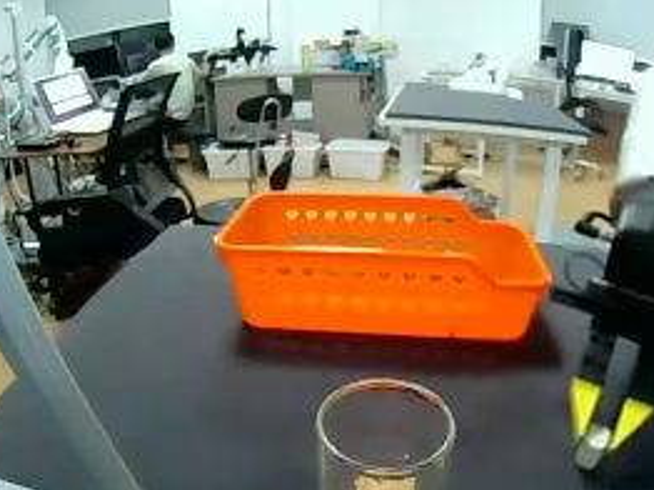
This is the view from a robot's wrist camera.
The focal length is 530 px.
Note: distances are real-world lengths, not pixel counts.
The vector from the point at column 230, row 113 to the point at column 63, row 303 has a length of 2.31 m.
The point at column 605, row 108 is at a depth of 4.48 m.
The point at column 230, row 113 appears at a camera distance of 3.93 m.
Between the point at column 63, row 303 and the point at column 78, row 233, the one lying at greater depth is the point at column 63, row 303.
